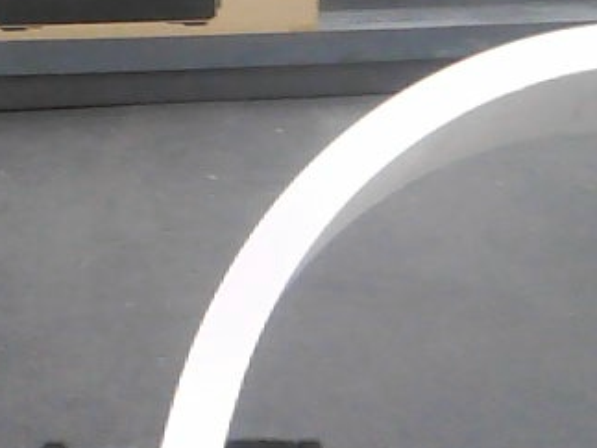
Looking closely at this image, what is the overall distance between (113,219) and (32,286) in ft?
0.40

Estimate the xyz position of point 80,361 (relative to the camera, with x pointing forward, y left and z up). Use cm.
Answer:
(63.2, 15.4, -9.8)

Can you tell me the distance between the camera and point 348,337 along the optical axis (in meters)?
0.69

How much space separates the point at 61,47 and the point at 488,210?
1.584 feet

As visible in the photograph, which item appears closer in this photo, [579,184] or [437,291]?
[437,291]

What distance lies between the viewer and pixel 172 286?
0.73 metres

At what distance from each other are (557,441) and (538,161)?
0.41 m

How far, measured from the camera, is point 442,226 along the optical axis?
0.83m

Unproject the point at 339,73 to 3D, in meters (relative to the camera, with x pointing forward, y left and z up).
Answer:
(1.086, -0.046, 0.175)

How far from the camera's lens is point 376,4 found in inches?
52.61

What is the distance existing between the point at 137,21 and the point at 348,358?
0.55 metres

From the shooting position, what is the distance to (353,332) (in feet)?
2.27

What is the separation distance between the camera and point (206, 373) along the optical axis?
0.372ft

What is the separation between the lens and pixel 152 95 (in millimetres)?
1042

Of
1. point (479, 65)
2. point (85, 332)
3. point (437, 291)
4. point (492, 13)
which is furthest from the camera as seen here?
point (492, 13)

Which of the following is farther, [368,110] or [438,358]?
[368,110]

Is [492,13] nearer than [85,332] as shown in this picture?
No

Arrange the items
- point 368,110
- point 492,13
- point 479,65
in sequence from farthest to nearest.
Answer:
point 492,13, point 368,110, point 479,65

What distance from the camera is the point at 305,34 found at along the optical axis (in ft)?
3.44

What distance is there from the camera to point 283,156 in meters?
0.94

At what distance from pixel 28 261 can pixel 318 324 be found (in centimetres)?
24.8

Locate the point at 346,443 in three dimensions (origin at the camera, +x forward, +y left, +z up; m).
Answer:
(0.582, -0.030, -0.138)
